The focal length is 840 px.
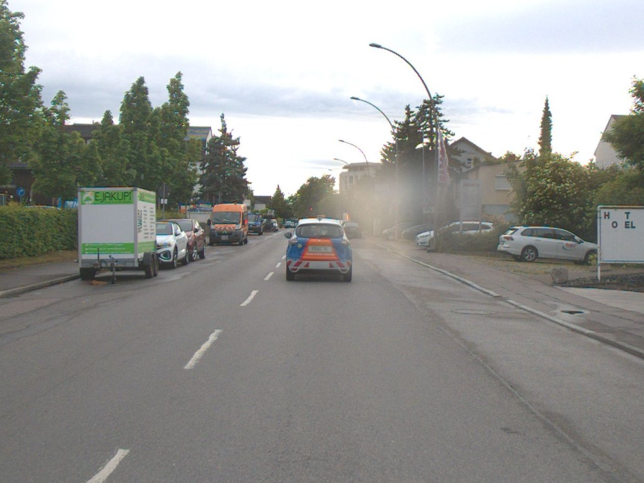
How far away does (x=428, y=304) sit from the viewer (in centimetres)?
1608

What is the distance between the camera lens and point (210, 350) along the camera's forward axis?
32.8 feet

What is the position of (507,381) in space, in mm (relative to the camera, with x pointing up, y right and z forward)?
(-1331, 1856, 8417)

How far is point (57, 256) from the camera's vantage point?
2967 centimetres

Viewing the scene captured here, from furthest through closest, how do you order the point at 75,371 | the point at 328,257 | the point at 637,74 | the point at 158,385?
the point at 637,74
the point at 328,257
the point at 75,371
the point at 158,385

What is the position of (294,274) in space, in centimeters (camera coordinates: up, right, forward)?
(-78, -70, 2101)

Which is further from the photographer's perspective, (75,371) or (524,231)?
(524,231)

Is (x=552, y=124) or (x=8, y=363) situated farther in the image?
(x=552, y=124)

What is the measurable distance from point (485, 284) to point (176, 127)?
127 feet

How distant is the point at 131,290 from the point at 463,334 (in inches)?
360

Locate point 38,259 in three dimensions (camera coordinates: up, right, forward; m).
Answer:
(-0.54, -9.14, 27.53)

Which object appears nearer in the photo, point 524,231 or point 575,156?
point 524,231

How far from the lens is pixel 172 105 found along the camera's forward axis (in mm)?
55853

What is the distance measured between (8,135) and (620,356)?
2045cm

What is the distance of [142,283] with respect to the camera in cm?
2094

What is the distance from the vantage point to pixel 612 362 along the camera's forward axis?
32.7 ft

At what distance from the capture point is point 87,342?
35.8 ft

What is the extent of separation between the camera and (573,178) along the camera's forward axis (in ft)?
136

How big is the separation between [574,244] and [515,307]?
19.6 m

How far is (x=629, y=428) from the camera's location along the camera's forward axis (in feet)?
21.5

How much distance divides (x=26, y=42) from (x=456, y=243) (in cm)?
2196

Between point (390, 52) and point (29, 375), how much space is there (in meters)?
36.0

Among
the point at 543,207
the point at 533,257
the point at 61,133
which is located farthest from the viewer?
the point at 543,207
